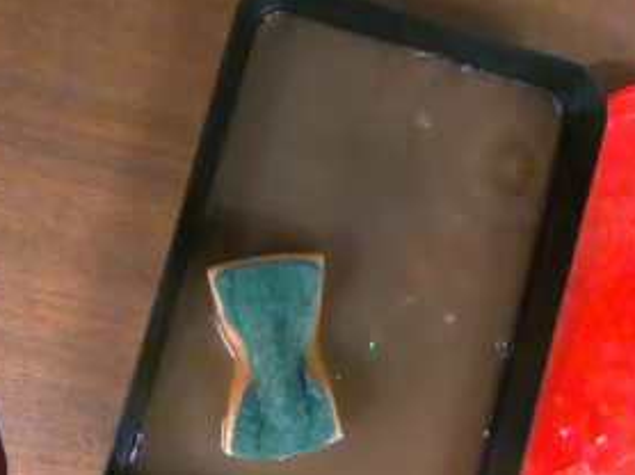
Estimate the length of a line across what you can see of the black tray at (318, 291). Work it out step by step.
Actual span ~ 19.0 cm
Endpoints: (169, 254), (548, 348)
Span in the image = sqrt((548 - 169)**2 + (348 - 254)**2) = 390 px
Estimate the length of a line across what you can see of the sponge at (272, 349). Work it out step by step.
Actual span ~ 9.2 cm
Endpoints: (262, 259), (284, 456)
Span in the image = sqrt((284 - 262)**2 + (456 - 259)**2) = 198 px
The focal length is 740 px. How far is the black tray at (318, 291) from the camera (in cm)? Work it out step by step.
Distance = focal length * actual span / span in the image = 740 * 19.0 / 390 = 36.1 cm
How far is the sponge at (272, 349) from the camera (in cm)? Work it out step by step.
Distance = focal length * actual span / span in the image = 740 * 9.2 / 198 = 34.4 cm
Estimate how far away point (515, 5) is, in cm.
40.9
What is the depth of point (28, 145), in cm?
36.4
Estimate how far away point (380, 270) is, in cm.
38.3
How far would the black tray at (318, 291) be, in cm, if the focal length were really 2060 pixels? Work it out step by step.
Distance = focal length * actual span / span in the image = 2060 * 19.0 / 390 = 100.4 cm
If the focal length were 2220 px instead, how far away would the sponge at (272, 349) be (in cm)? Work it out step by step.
Distance = focal length * actual span / span in the image = 2220 * 9.2 / 198 = 103.2 cm
